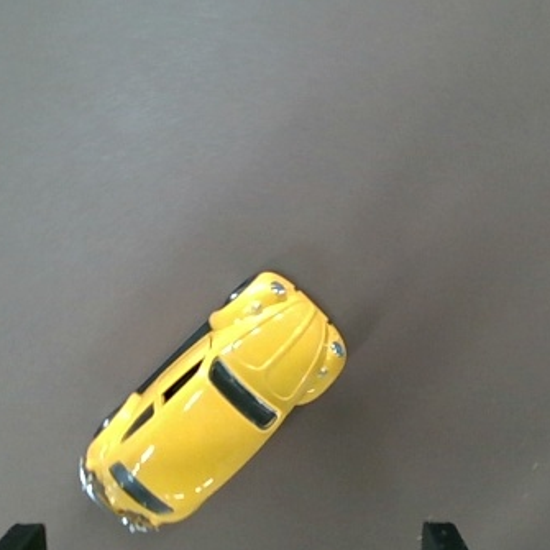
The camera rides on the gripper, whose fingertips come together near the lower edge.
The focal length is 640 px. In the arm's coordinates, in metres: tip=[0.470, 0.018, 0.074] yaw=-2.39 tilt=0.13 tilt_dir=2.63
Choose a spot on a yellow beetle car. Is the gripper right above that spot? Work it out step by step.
Yellow beetle car: at (214, 401)
Where the gripper would land: (238, 454)
Error right in the picture ~ -0.008 m
Error up in the picture ~ 0.020 m
Picture right, in the arm's axes = (cos(yaw), sin(yaw)) = (cos(-2.39), sin(-2.39)) = (-0.731, -0.683)
Picture up, in the arm's axes = (-sin(yaw), cos(yaw)) = (0.683, -0.731)
Move = error right * picture right + error up * picture up = -0.008 * (-0.731, -0.683) + 0.020 * (0.683, -0.731) = (0.020, -0.009) m
Target = tip + move = (0.470, 0.018) + (0.020, -0.009) = (0.490, 0.009) m
Distance to move = sqrt(0.020**2 + (-0.009)**2) = 0.022 m
Lined up (within 0.02 m)? 0.022 >= 0.02, so no
